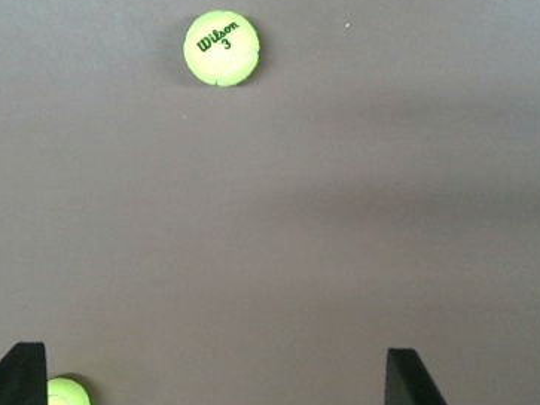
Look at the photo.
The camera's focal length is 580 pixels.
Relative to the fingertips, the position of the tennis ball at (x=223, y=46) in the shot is higher.
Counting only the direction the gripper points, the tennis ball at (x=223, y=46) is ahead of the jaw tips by 35.2 cm.
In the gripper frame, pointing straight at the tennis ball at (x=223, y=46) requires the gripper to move up.
